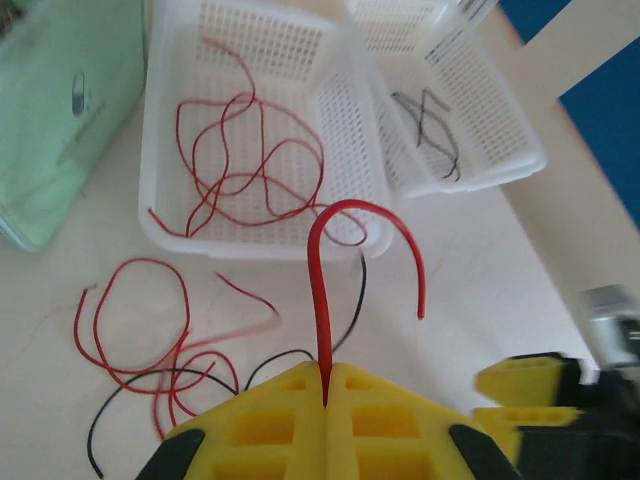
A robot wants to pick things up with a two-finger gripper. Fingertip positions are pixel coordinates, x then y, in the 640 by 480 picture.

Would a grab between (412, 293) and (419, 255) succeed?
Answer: No

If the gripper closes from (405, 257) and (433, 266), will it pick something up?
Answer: No

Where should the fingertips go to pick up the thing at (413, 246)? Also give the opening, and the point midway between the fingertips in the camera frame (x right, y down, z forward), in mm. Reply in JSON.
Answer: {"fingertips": [[402, 271], [428, 290]], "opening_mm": 47, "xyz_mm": [133, 58, 553]}

